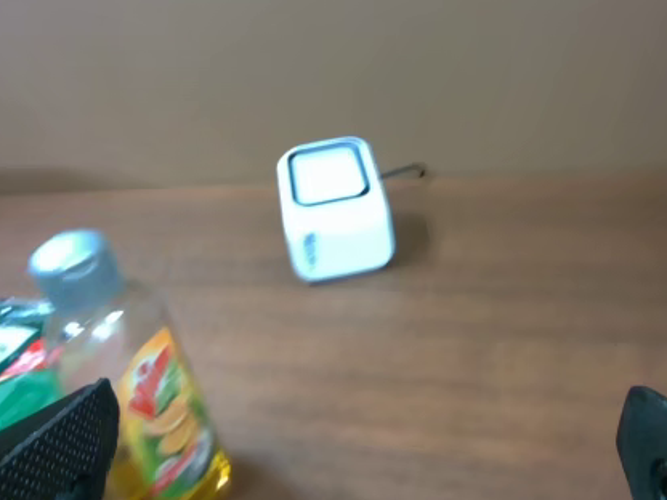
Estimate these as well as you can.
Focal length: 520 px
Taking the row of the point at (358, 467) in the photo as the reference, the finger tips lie above it.
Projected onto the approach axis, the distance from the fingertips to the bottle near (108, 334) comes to 110 millimetres.
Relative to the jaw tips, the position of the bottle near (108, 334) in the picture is higher.
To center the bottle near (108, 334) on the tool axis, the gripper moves 113 millimetres to the left and 66 millimetres down.
